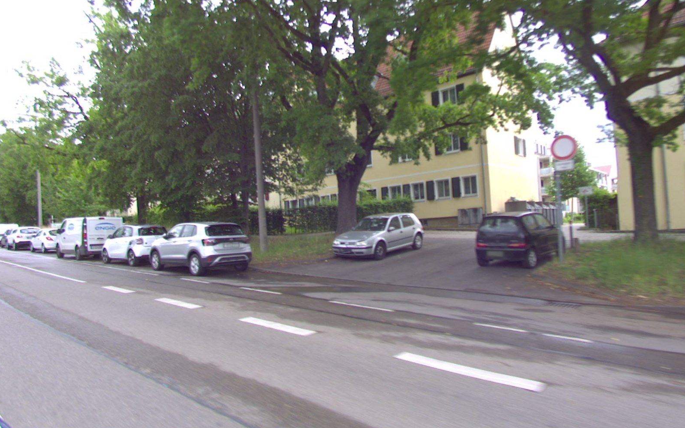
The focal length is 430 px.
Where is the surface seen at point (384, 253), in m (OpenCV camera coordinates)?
(1.41, 1.29, 14.51)

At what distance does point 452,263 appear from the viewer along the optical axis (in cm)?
1337

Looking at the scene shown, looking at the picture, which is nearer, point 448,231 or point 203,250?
point 203,250

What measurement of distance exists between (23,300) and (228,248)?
4.93m

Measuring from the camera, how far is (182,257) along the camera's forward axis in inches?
510

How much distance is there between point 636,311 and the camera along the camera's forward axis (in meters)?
6.95

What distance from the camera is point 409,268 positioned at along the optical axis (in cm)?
1306

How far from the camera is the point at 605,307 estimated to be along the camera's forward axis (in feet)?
23.7

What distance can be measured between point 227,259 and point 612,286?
9.52 meters

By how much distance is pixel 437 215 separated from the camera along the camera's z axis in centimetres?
2865

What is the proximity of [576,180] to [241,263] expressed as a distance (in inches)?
1381

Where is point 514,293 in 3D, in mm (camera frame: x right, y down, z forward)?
(3518, 1572, 8759)

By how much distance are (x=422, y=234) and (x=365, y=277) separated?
5.32 m

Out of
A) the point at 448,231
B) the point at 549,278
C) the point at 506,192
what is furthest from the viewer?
the point at 506,192

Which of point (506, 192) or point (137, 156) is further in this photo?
point (506, 192)

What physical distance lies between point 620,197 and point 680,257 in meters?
16.7

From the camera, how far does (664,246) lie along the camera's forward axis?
443 inches

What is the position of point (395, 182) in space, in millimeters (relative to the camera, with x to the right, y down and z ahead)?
(3789, -2165, 30825)

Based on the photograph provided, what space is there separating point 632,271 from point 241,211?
18548 millimetres

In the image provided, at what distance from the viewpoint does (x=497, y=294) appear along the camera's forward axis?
28.8 feet

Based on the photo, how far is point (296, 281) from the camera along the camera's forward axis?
1159 centimetres

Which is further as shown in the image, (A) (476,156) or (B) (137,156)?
(A) (476,156)

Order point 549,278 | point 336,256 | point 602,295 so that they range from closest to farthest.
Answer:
point 602,295 → point 549,278 → point 336,256
